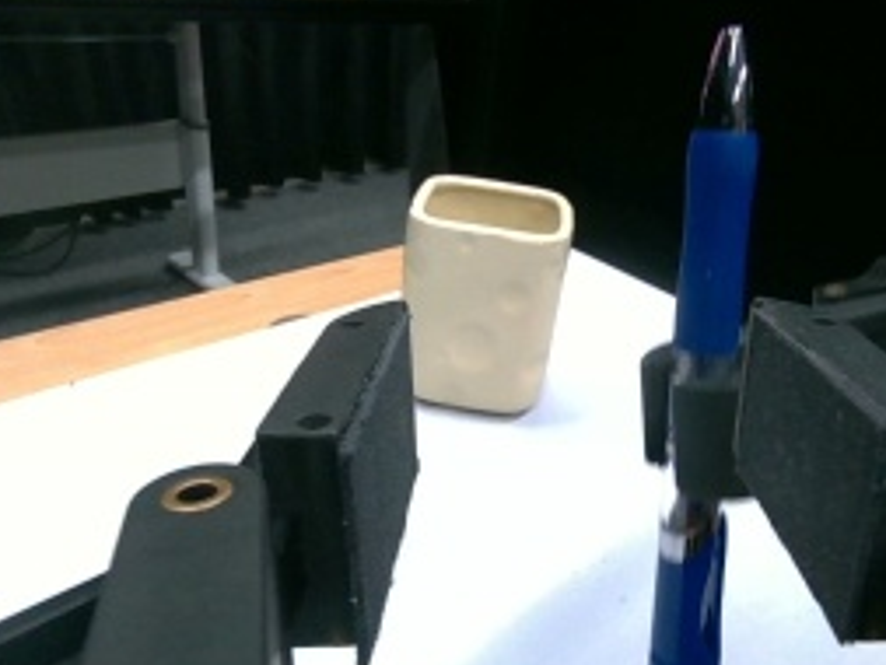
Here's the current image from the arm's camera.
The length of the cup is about 0.125 m.
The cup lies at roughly 0.364 m from the camera.
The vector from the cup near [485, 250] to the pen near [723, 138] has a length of 0.237 m.
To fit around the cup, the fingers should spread 0.077 m.
